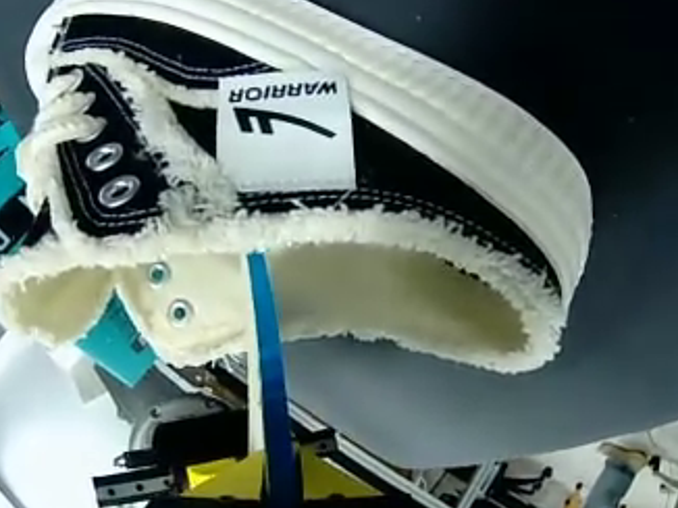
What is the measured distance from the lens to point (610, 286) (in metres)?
0.143

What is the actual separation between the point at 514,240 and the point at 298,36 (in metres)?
0.082

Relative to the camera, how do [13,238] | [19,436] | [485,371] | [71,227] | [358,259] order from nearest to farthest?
[71,227] < [358,259] < [485,371] < [13,238] < [19,436]

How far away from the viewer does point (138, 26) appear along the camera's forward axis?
12.3 centimetres

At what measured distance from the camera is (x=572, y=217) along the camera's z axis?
0.111 metres

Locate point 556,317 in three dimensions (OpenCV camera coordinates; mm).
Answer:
(58, 16, 105)

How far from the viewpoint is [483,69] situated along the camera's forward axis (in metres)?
0.116

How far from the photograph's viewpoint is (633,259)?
0.128 metres

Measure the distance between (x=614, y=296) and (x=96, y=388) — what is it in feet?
10.818

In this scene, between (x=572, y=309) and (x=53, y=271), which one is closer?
(x=53, y=271)

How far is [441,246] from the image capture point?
0.101 metres

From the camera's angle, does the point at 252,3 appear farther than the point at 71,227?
Yes

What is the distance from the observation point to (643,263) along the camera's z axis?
126 mm

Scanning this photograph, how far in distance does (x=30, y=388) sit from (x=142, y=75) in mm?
3740

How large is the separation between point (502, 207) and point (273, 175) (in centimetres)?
5.6

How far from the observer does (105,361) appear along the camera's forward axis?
19.36 inches

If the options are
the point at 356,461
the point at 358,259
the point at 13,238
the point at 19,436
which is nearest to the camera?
the point at 358,259

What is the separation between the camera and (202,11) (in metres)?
0.120

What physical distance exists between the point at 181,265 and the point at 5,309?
0.074 metres

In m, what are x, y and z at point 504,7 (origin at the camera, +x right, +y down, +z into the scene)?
(0.046, -0.065, 0.097)

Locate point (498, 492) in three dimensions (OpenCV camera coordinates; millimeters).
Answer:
(1131, 1558, 2503)

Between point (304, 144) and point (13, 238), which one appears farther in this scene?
point (13, 238)

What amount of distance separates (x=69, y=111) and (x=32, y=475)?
376.6 centimetres
